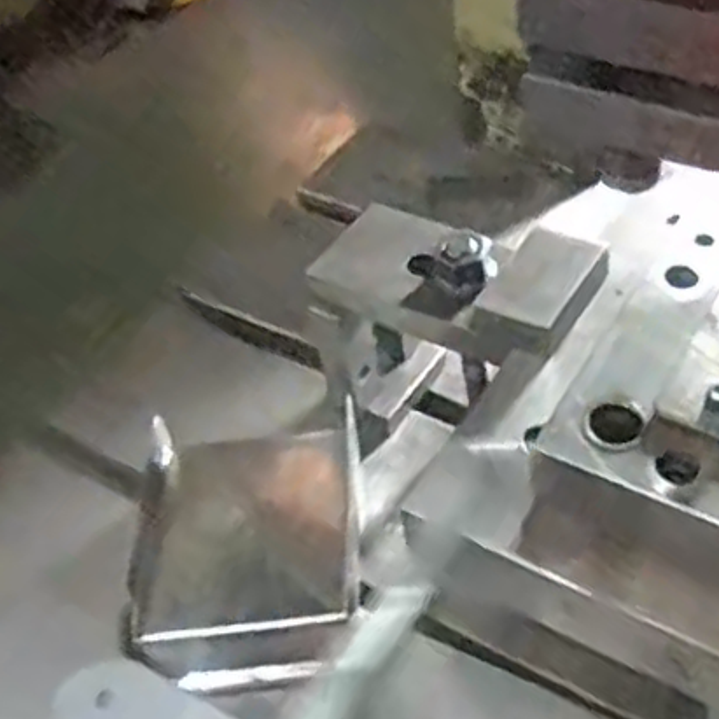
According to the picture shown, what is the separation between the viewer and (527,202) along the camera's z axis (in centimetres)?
90.8

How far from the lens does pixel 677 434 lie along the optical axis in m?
0.47

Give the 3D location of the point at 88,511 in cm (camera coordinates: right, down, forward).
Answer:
(-17.7, 9.9, 70.7)

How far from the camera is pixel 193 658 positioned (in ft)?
1.95

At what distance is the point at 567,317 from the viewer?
1.903ft

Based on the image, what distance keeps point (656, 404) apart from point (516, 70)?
0.53 m

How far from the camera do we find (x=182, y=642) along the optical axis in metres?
0.59

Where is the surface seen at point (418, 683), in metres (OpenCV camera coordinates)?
(0.035, 0.182, 0.595)

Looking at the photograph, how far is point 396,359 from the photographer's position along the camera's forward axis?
2.501 ft

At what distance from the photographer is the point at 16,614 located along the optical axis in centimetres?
67.0

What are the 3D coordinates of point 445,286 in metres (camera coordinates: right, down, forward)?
(0.053, -0.045, 0.627)

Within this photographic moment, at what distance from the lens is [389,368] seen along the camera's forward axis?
763 millimetres

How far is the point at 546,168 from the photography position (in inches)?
35.73

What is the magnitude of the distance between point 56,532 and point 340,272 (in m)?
0.25

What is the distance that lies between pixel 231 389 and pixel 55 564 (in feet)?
0.60

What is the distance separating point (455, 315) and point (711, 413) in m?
0.19
